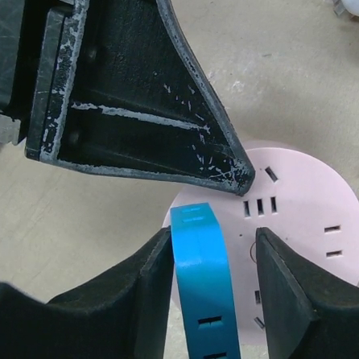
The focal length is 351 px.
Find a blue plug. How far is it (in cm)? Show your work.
Position in the image: (199, 270)
Endpoints: (178, 287), (230, 278)
Apparent size = sqrt((230 - 178)^2 + (287 - 278)^2) = 53 px
Physical size ≈ 1.6 cm
Depth = focal length * physical size / apparent size = 351 * 1.6 / 53 = 10.6 cm
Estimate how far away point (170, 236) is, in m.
0.13
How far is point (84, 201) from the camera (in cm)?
26.7
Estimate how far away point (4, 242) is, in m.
0.28
